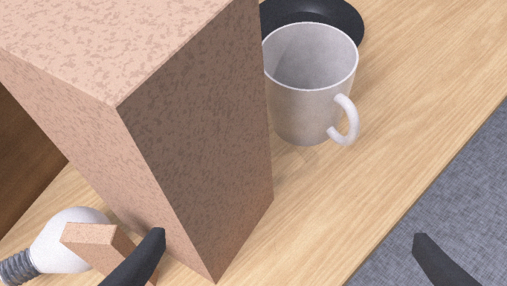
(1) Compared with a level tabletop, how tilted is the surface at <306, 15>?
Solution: ~1°.
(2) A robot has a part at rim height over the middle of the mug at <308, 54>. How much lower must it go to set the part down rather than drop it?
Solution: ~0.09 m.
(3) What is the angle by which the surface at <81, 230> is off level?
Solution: ~0°.
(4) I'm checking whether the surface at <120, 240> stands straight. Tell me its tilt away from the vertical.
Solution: ~0°.
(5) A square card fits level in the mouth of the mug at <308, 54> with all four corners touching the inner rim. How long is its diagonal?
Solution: ~0.09 m.
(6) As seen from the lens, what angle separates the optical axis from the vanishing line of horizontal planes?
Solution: ~54°.
